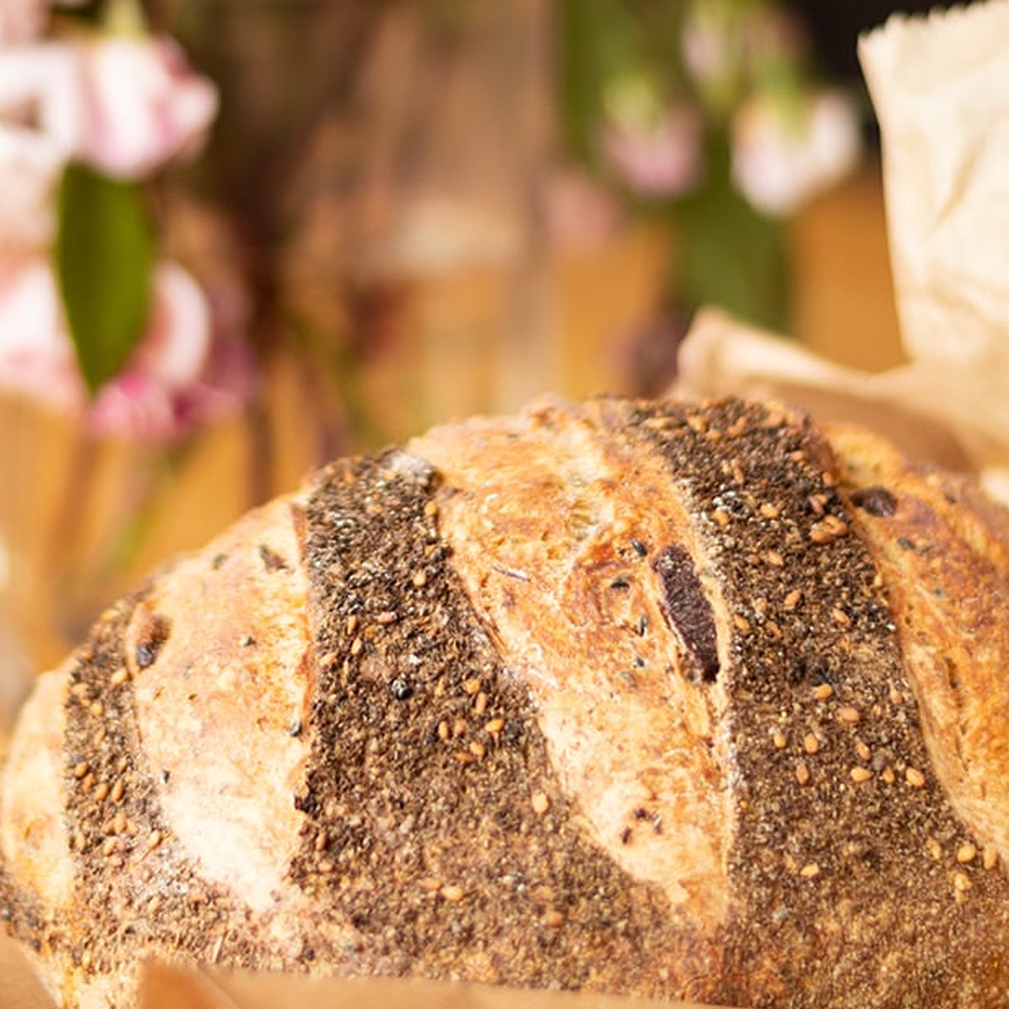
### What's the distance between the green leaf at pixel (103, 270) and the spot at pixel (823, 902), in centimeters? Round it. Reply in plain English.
The vector from the green leaf at pixel (103, 270) to the spot at pixel (823, 902) has a length of 23 centimeters.

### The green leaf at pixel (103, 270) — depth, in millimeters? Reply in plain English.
From the viewpoint of this photo, the green leaf at pixel (103, 270) is 567 millimeters away.

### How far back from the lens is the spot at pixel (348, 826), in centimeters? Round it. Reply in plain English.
The range from the camera to the spot at pixel (348, 826) is 41 centimeters.

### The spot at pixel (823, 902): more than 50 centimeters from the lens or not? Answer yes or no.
no

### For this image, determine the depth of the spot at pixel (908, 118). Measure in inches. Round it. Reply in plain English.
The distance between the lens and the spot at pixel (908, 118) is 19 inches.

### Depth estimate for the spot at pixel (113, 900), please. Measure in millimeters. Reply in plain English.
The range from the camera to the spot at pixel (113, 900) is 422 millimeters.

